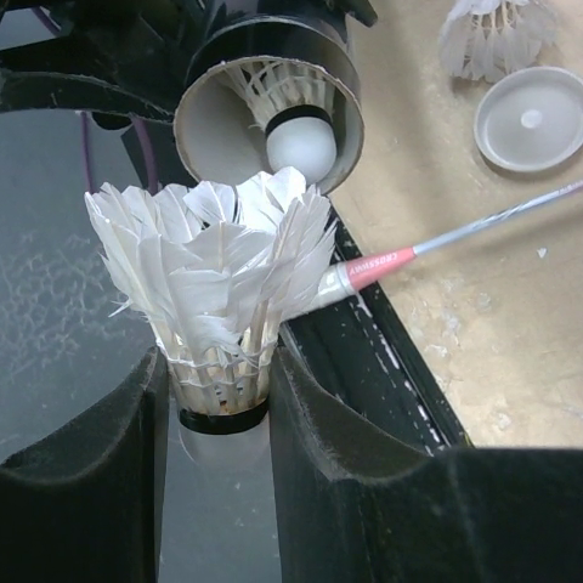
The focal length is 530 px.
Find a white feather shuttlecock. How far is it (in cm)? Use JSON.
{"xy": [497, 30], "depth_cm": 32.7}
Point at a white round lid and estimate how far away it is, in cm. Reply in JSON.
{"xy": [536, 109], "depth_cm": 33.0}
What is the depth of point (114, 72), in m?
0.208
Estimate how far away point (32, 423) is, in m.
0.542
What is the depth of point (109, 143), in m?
0.516
